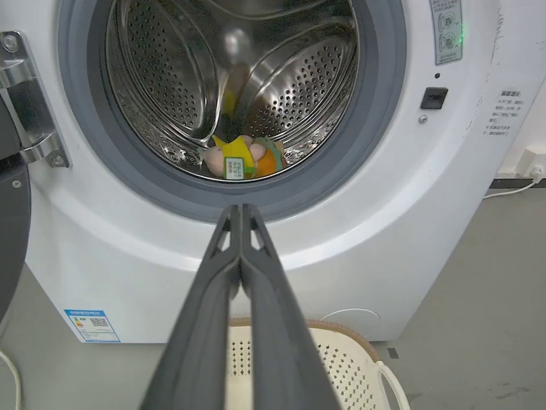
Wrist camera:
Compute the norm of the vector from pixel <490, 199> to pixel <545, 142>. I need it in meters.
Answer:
0.253 m
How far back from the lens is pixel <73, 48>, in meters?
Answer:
0.239 m
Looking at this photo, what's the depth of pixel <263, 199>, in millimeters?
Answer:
383 mm
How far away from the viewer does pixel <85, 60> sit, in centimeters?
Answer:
24.7 cm
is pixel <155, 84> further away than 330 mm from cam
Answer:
yes
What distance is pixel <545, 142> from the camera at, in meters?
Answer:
0.966 m
